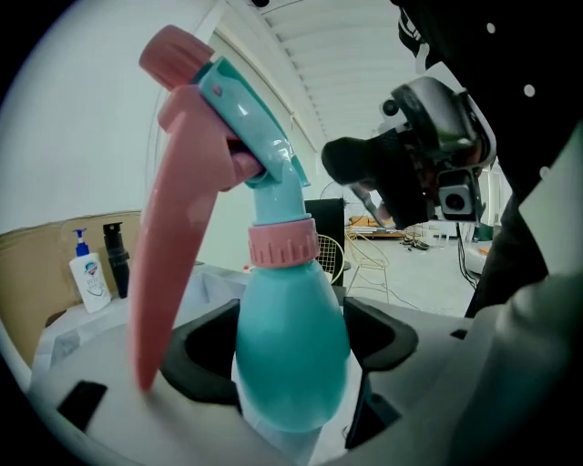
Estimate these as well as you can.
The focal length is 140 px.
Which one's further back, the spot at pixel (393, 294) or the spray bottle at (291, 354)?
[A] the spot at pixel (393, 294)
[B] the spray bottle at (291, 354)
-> [A]
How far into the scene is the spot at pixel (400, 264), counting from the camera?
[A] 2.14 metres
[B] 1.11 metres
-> [A]
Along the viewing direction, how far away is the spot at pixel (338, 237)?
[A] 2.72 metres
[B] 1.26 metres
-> [B]
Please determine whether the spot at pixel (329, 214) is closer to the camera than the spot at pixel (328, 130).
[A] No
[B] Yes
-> [B]
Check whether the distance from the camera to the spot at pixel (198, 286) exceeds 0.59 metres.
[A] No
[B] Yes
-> [A]
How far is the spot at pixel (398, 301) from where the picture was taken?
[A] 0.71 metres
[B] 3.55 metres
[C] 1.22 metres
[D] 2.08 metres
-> [C]
